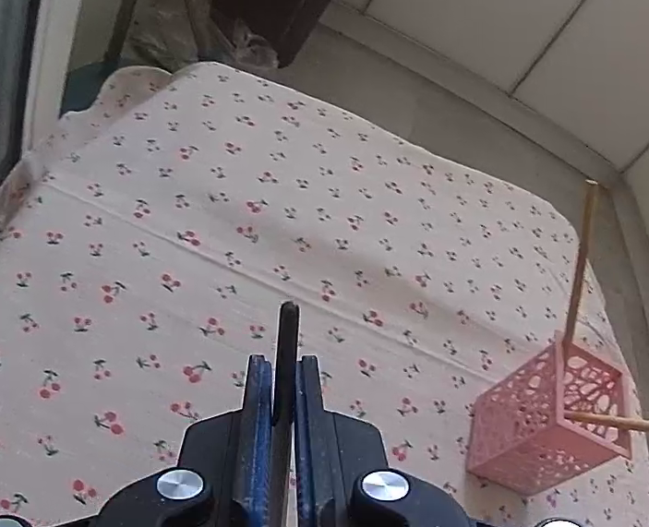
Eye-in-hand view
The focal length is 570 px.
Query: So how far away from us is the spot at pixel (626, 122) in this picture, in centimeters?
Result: Looks like 126.4 centimeters.
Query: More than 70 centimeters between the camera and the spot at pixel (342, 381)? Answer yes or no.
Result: No.
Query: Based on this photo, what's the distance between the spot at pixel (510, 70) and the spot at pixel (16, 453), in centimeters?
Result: It's about 126.7 centimeters.
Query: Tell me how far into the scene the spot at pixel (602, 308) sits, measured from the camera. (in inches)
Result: Somewhere near 23.1 inches.
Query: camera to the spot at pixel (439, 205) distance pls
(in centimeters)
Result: Estimated at 55.6 centimeters.
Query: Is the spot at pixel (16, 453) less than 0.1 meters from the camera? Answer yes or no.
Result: No.
